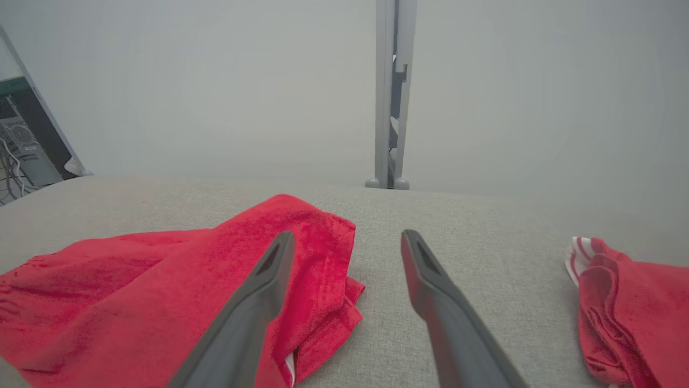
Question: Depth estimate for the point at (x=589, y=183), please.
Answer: 58.3 cm

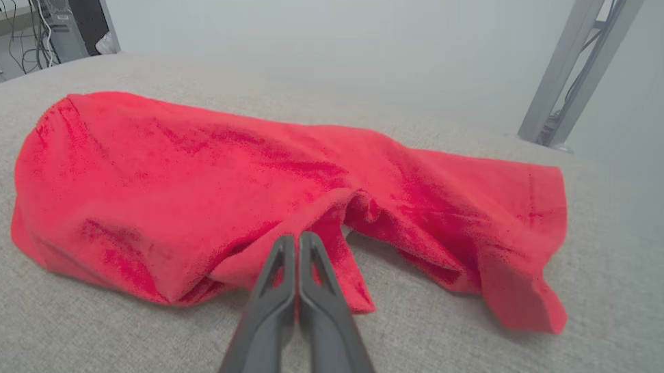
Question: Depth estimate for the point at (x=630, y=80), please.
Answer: 49.6 cm

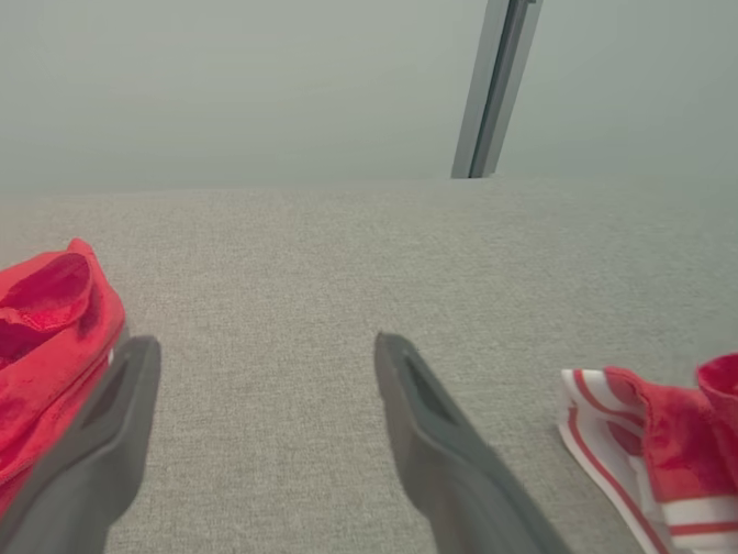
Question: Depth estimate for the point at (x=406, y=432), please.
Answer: 8.7 cm

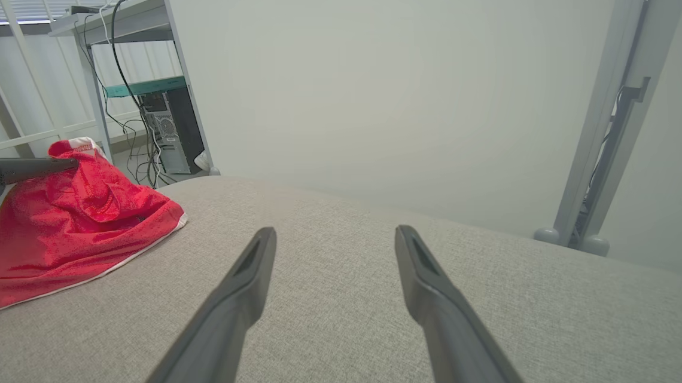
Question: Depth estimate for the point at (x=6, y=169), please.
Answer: 26.3 cm

